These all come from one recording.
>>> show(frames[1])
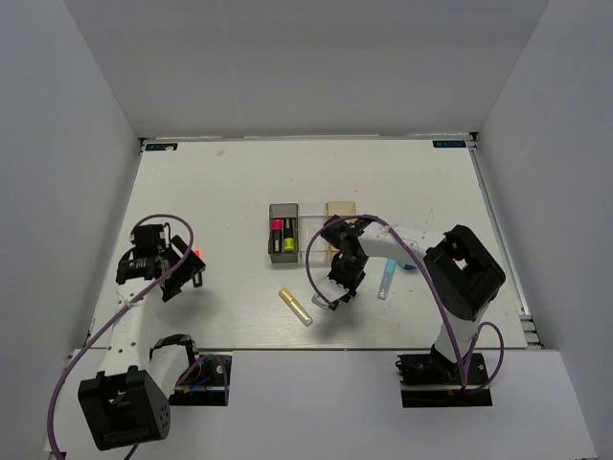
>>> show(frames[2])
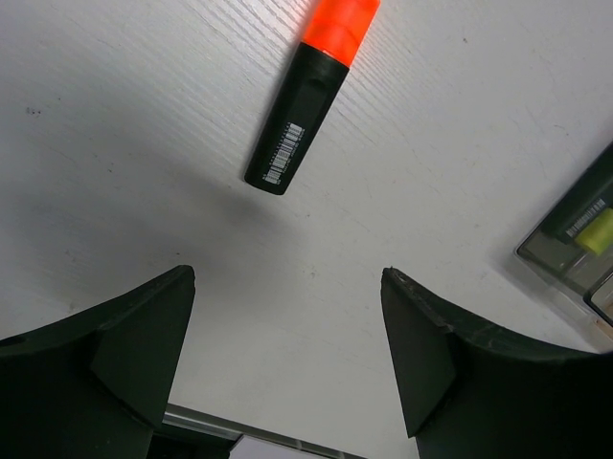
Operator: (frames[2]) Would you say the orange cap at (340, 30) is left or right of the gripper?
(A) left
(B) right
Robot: (B)
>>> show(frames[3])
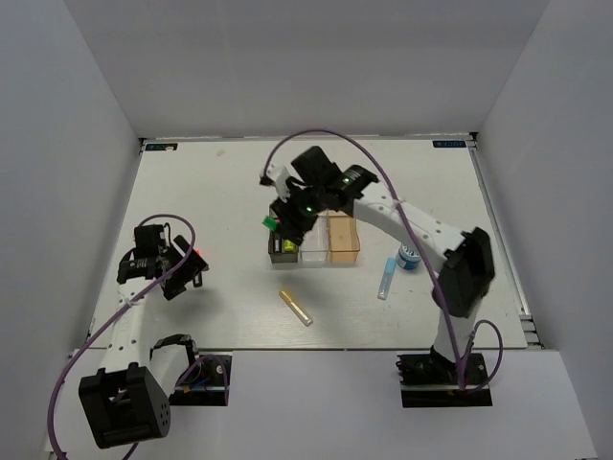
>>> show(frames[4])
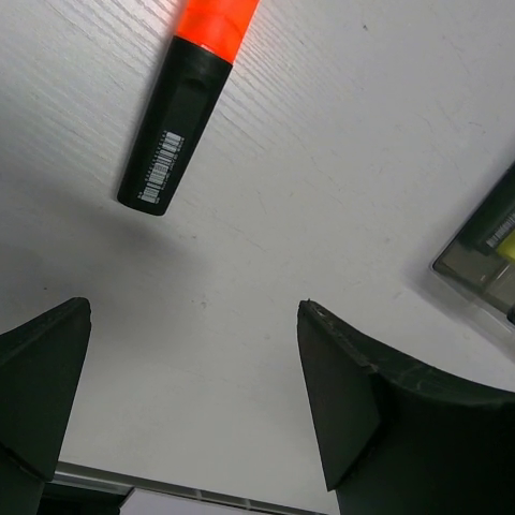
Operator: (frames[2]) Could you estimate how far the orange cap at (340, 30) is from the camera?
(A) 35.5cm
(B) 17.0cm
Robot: (B)
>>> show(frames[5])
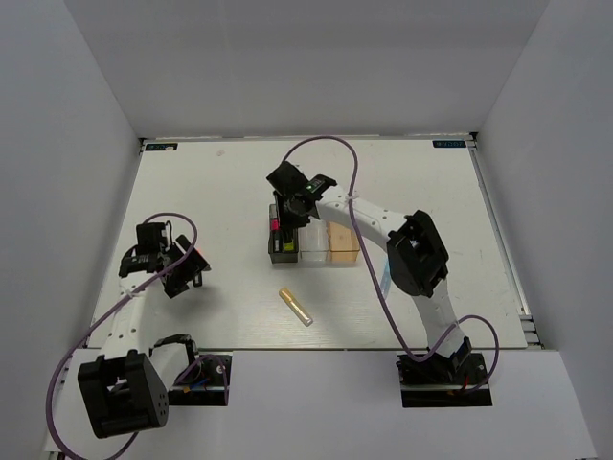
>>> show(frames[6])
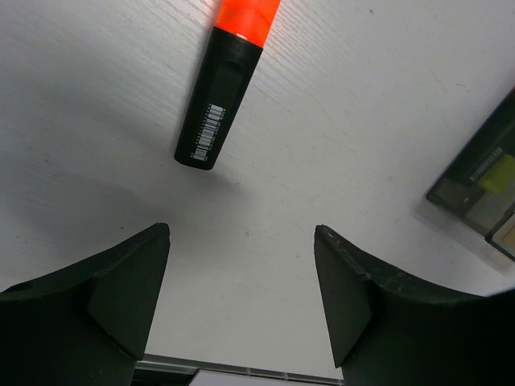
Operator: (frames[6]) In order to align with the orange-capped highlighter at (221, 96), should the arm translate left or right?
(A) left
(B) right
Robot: (A)
